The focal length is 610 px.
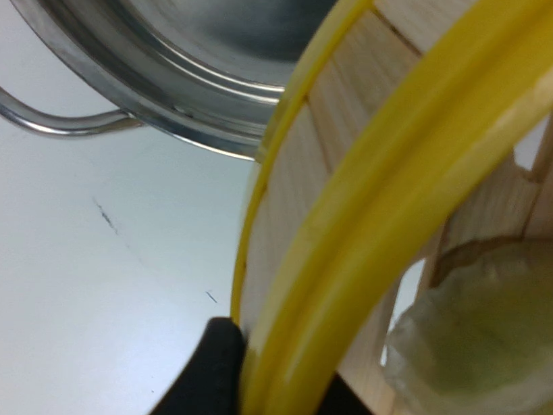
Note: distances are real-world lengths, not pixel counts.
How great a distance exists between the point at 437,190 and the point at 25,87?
0.857 feet

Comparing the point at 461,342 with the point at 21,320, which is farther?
the point at 21,320

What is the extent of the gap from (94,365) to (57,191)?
8.9cm

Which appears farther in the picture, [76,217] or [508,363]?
[76,217]

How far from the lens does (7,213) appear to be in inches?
11.32

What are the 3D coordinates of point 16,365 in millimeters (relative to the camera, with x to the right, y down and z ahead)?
(-129, 79, 297)

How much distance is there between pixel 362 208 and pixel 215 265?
0.24 m

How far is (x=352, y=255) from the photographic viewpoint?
67mm

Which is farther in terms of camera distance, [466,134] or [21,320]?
[21,320]

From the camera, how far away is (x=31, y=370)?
298 mm

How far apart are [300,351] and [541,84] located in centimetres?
3.8

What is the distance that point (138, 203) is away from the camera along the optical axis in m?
0.29

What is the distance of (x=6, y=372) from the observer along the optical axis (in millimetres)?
297

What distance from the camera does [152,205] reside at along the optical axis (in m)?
0.29

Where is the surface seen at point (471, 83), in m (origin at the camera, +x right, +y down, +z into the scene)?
(0.019, -0.012, 0.062)

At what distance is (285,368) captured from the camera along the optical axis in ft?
0.24

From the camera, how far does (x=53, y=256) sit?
0.29 metres

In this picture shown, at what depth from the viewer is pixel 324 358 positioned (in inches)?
2.84

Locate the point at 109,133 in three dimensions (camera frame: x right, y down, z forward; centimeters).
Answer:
(-7.9, -3.5, 28.7)

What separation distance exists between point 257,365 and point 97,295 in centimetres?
23.6

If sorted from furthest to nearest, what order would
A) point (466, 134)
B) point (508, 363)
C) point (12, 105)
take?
point (12, 105) → point (508, 363) → point (466, 134)

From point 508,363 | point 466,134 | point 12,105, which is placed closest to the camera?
point 466,134

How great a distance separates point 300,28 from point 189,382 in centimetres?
23.0
